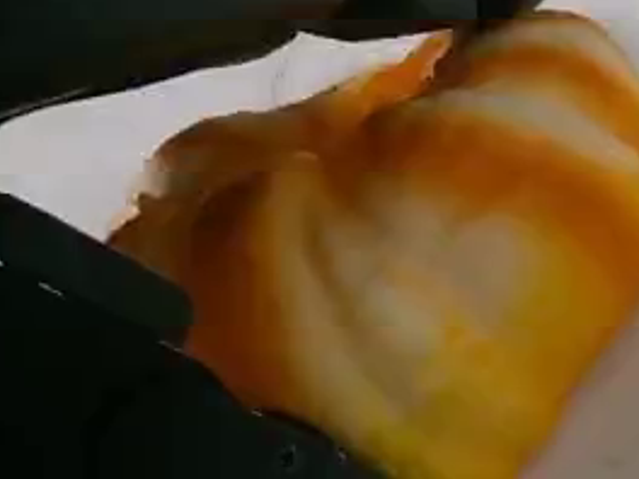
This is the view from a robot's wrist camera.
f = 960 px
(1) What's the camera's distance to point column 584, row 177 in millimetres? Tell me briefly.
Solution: 135 millimeters, roughly.
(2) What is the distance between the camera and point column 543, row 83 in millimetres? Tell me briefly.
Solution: I'd estimate 142 millimeters.
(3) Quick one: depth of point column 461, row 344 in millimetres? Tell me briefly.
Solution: Its depth is about 128 millimeters.
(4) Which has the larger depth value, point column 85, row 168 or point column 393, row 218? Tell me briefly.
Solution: My answer is point column 85, row 168.
